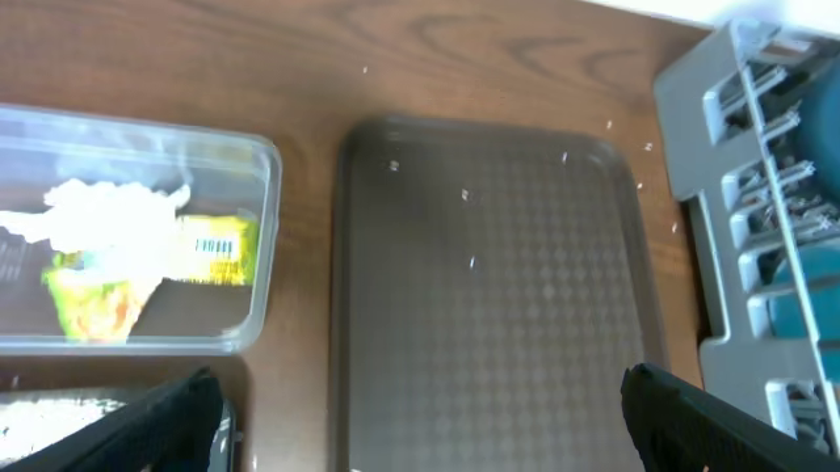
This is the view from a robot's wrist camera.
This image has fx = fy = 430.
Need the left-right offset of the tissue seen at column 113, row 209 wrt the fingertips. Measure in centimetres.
23.1 centimetres to the left
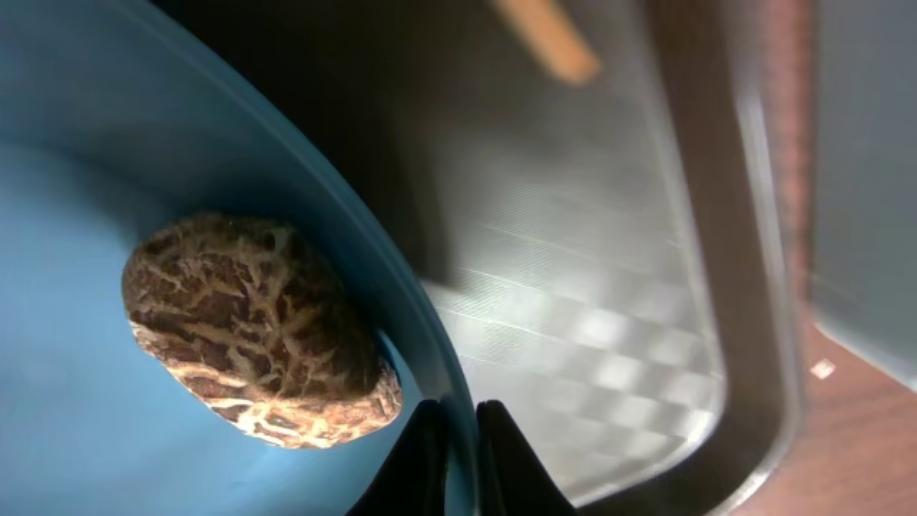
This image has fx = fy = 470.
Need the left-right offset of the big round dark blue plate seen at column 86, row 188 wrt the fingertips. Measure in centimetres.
7.7 centimetres to the left
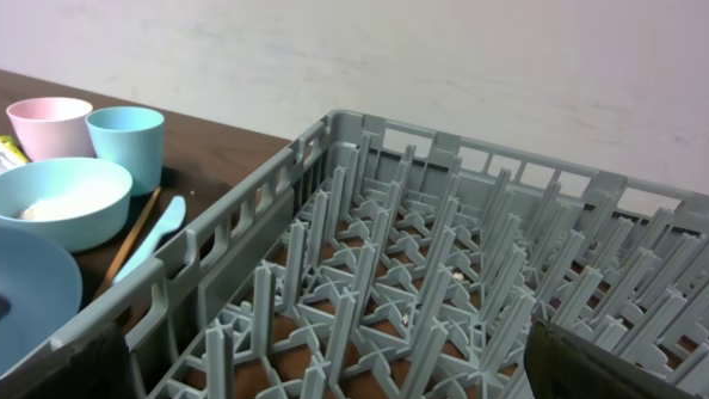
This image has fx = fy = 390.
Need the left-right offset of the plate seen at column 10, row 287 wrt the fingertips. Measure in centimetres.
24.7 centimetres to the left
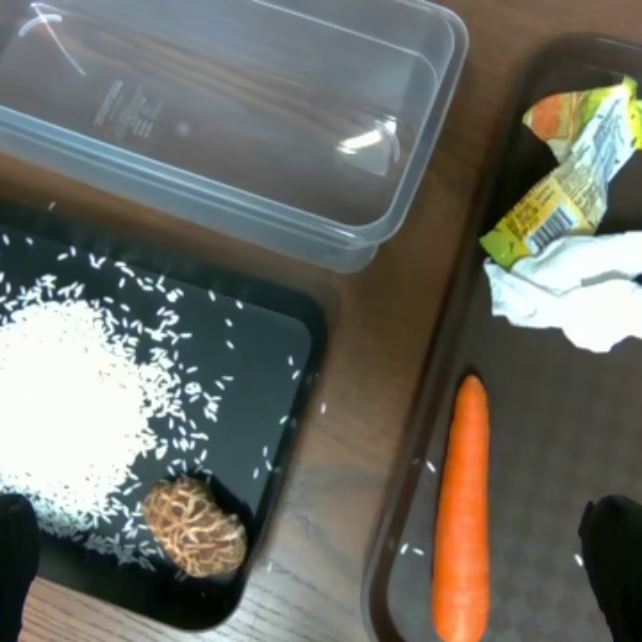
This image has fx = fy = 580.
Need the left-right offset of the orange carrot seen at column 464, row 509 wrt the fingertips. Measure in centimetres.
8.2 centimetres to the right
